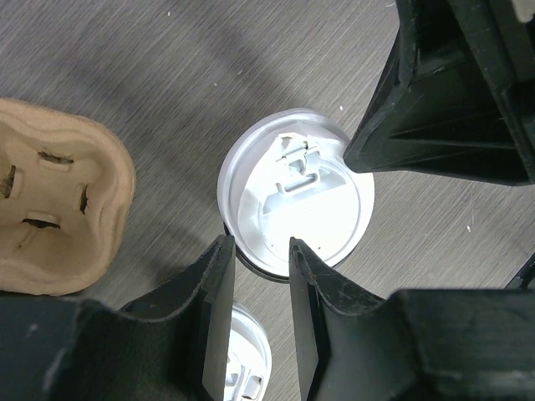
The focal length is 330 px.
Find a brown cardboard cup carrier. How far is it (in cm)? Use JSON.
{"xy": [51, 209], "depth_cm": 22.1}
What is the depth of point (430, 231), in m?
0.331
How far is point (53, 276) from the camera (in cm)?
19.1
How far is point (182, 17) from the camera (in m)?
0.238
